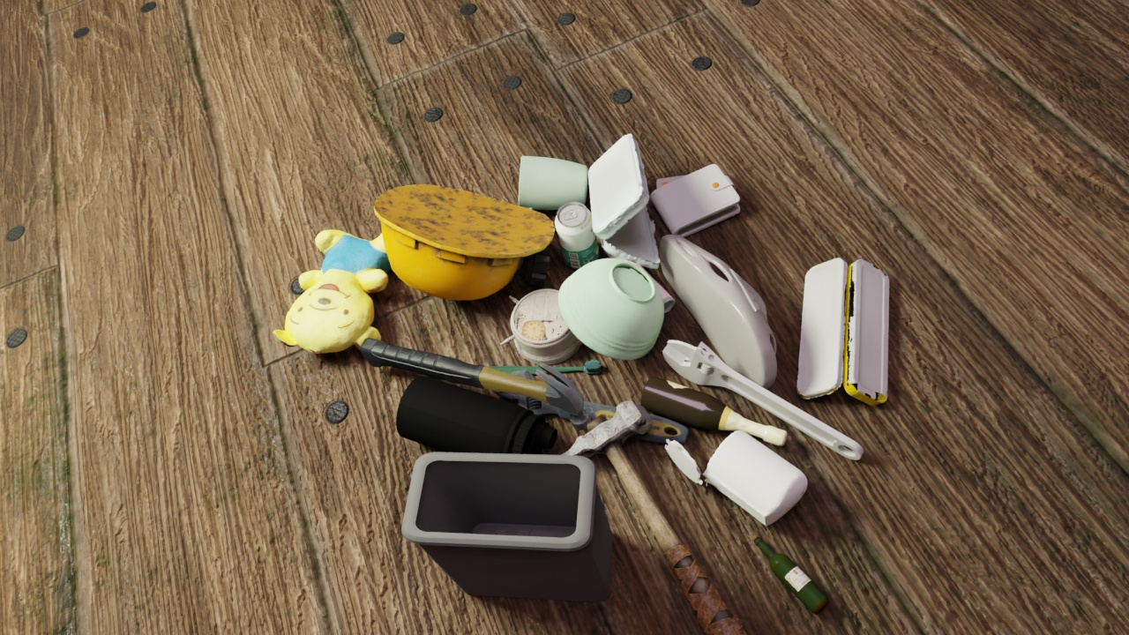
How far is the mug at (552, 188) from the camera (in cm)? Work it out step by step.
Endpoints: (518, 183), (588, 183)
Actual span ≈ 10.9 cm
Apparent span = 588 − 518 = 70 px
Focal length ≈ 810 px
Depth = focal length × actual span ÷ apparent span = 810 × 10.9 ÷ 70 = 126.1 cm
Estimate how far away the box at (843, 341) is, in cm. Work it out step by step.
Endpoints: (863, 260), (853, 398)
Actual span ≈ 18.2 cm
Apparent span = √((863 − 853)² + (398 − 260)²) = 138 px
Depth = focal length × actual span ÷ apparent span = 810 × 18.2 ÷ 138 = 106.8 cm
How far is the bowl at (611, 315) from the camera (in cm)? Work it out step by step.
Endpoints: (558, 307), (663, 307)
Actual span ≈ 14.1 cm
Apparent span = 663 − 558 = 105 px
Depth = focal length × actual span ÷ apparent span = 810 × 14.1 ÷ 105 = 108.8 cm
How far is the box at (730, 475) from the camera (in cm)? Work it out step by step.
Endpoints: (667, 440), (787, 513)
Actual span ≈ 16.8 cm
Apparent span = √((787 − 667)² + (513 − 440)²) = 140 px
Depth = focal length × actual span ÷ apparent span = 810 × 16.8 ÷ 140 = 97.2 cm
